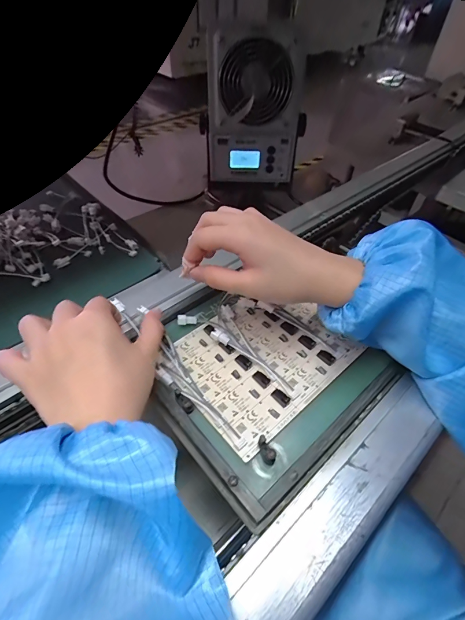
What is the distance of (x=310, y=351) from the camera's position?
328 mm

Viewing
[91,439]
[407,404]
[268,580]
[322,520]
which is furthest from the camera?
[407,404]

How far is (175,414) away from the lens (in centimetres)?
27.3

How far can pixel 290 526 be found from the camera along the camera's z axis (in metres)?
0.224

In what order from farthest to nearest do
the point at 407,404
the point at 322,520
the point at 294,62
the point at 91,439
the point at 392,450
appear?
the point at 294,62 > the point at 407,404 > the point at 392,450 > the point at 322,520 > the point at 91,439

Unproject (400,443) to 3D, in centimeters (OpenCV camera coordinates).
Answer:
(13.5, 10.7, 26.4)

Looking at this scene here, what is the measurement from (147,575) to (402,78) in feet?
5.773

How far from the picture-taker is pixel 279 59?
47.5 cm

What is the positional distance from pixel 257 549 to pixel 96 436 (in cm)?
13.6

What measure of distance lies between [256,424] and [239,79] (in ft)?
1.646

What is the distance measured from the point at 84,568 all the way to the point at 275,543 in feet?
0.409

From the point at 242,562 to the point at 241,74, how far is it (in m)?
0.591

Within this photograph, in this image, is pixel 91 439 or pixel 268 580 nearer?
pixel 91 439

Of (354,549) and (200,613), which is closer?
(200,613)

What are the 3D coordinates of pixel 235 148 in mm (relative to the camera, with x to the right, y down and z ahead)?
(5, -280, 571)

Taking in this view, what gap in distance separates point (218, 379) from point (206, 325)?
6.4 centimetres

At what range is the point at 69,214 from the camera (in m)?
0.465

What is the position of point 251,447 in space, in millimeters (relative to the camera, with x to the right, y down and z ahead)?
(15, 111, 265)

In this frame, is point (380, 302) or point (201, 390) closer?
point (380, 302)

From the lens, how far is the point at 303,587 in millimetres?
200

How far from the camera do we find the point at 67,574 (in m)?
0.142

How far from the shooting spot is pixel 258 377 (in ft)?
1.003

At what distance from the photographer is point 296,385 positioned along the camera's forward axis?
0.303 meters
